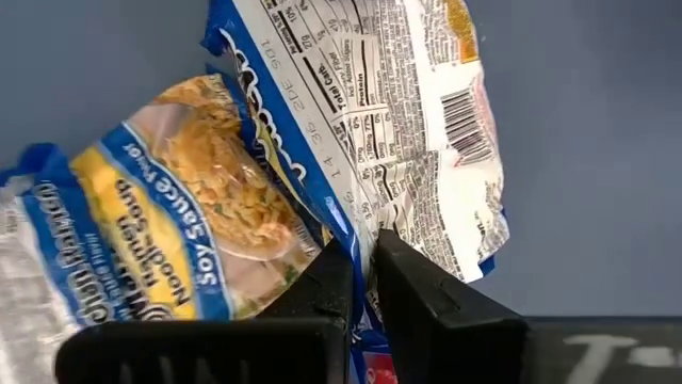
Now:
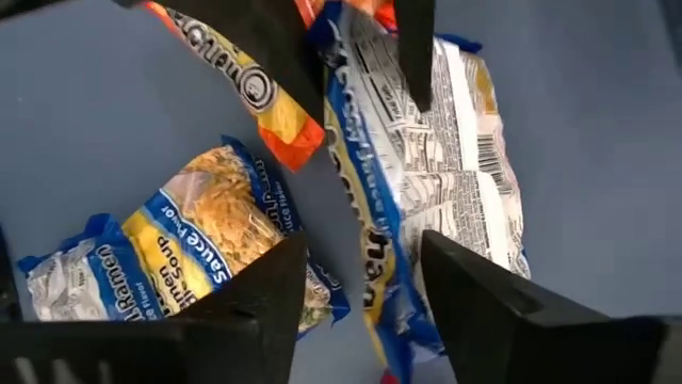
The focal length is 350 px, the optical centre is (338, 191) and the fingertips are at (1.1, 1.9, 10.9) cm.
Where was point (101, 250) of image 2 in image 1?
[42, 189]
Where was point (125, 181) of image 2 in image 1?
[76, 114]
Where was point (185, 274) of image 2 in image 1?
[151, 227]
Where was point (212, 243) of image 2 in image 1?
[188, 192]
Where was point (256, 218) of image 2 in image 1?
[245, 165]
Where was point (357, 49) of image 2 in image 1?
out of view
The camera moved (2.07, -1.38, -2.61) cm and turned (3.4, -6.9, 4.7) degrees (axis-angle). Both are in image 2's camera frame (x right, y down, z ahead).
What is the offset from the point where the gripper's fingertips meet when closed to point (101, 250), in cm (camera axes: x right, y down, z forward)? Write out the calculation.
In image 1: (42, 189)
Lens distortion: small
With the camera's turn undone = (42, 189) rotated by (-3.4, 6.9, -4.7) degrees = (109, 230)
Disparity in y = 230 - 250 = -20 px
Pixels from centre = 230 - 191 = 39 px
Depth = (focal length * move down - pixels from centre * move ahead) / disparity = (350 * (-1.38) - 39 * (-2.61)) / (-20) = (-483 - (-101.79)) / (-20) = -381.21 / (-20) = 19.1 cm
Right of the camera: about -13.1 cm
Down from the camera: about 3.2 cm
From the fingertips = (right, down, depth) - fingertips = (-13.1, 3.2, 19.1) - (1.1, 1.9, 10.9) = (-14.2, 1.3, 8.2) cm
Would the fingertips close on that exact spot? no
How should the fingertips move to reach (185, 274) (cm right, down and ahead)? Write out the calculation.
In image 1: (151, 227)
Lens distortion: small
With the camera's turn undone = (151, 227) rotated by (-3.4, 6.9, -4.7) degrees = (205, 259)
Disparity in x = 205 - 185 = 20 px
Pixels from centre = 205 - 338 = -133 px
Depth = (focal length * move right - pixels from centre * move ahead) / disparity = (350 * 2.07 - (-133) * (-2.61)) / 20 = (724.5 - 347.13) / 20 = 377.37 / 20 = 18.9 cm
Right of the camera = (x - centre x) * depth / focal length = (185 - 338) * 18.9 / 350 = -8.3 cm
Down from the camera = (y - centre y) * depth / focal length = (274 - 191) * 18.9 / 350 = 4.5 cm
From the fingertips = (right, down, depth) - fingertips = (-8.3, 4.5, 18.9) - (1.1, 1.9, 10.9) = (-9.4, 2.6, 8.0) cm
Would the fingertips close on that exact spot? no
